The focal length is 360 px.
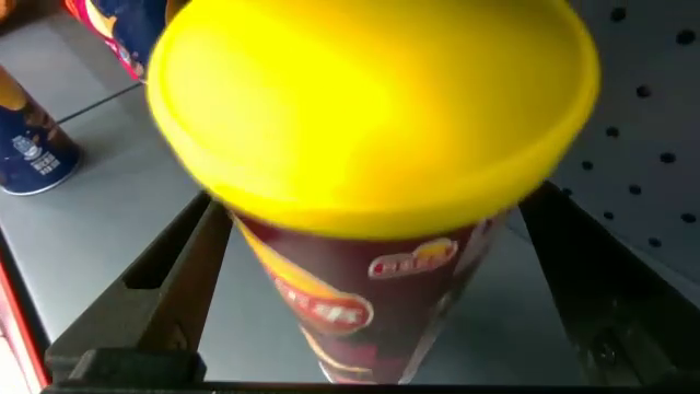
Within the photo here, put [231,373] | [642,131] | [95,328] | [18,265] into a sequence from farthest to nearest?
[18,265] → [231,373] → [642,131] → [95,328]

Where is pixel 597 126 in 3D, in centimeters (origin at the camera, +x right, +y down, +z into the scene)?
(13.2, -4.1, 19.2)

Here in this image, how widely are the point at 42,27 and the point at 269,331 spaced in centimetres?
55.8

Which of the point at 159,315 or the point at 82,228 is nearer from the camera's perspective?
the point at 159,315

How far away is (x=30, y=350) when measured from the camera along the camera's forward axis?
239 mm

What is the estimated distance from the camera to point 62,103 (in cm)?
39.6

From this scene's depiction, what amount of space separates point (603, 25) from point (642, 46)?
0.061 ft

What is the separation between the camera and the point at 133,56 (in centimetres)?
31.6

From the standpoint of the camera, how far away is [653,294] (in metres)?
0.076

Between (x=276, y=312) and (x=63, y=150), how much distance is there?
24.6cm

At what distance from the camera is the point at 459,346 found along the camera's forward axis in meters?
0.227

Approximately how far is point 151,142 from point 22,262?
138mm

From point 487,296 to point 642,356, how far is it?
0.589 ft

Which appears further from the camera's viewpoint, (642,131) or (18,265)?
(18,265)

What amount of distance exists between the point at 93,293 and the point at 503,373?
28.2 centimetres

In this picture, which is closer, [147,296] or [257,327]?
[147,296]

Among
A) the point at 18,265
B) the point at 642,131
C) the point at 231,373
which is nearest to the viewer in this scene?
the point at 642,131

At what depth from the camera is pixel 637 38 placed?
0.158 m

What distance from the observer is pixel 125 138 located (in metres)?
0.350

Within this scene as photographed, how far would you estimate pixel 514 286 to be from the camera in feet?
0.814

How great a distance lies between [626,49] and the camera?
163 mm

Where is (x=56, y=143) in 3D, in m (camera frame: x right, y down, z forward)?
(-0.253, -0.051, 0.308)

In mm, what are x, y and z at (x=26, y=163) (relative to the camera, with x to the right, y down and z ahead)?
(-263, -32, 291)
